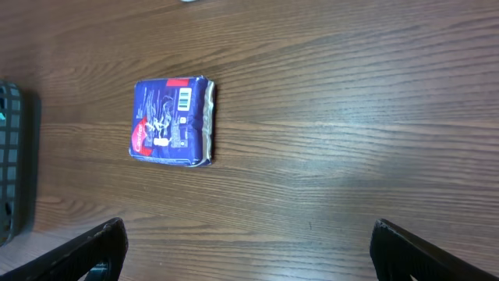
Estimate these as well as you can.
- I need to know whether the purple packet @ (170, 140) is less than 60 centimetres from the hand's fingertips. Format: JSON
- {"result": true}
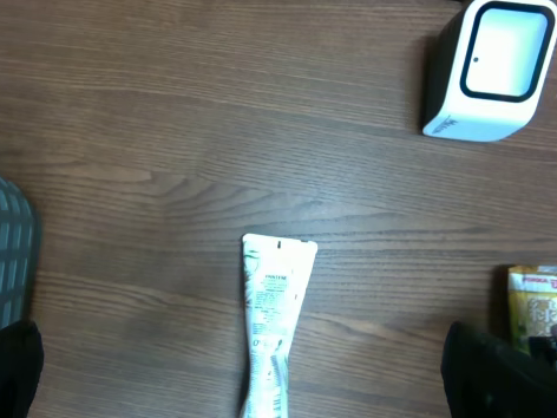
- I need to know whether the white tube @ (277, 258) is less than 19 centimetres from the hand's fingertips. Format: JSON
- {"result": false}
